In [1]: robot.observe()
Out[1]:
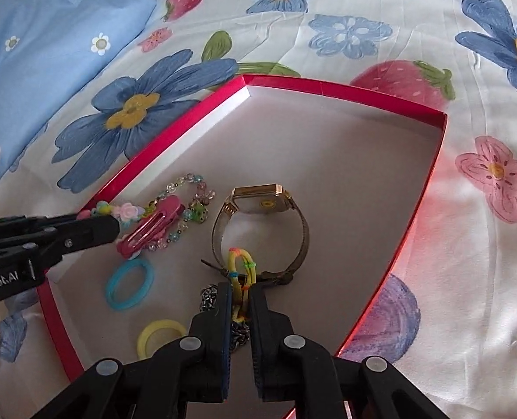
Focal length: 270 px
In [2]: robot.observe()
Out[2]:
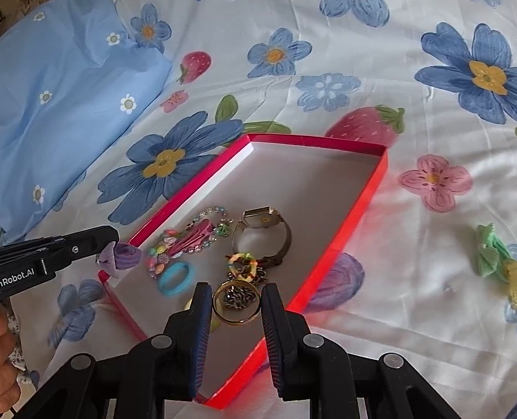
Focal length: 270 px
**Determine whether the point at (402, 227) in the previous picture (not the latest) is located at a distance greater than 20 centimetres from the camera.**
no

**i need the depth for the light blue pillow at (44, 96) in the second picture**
The light blue pillow at (44, 96) in the second picture sits about 55.5 centimetres away.

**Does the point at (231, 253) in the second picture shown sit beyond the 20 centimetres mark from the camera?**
yes

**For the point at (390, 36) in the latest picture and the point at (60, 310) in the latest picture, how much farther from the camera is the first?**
About 11.5 centimetres.

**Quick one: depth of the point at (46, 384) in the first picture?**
Maybe 10.2 centimetres.

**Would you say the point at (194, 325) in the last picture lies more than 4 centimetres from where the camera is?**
yes

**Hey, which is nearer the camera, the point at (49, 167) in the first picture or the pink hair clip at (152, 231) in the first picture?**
Pretty sure it's the pink hair clip at (152, 231) in the first picture.

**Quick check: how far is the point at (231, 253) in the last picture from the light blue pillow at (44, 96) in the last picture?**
Roughly 76.6 centimetres in a straight line.

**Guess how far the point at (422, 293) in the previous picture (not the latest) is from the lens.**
Looks like 11.9 centimetres.

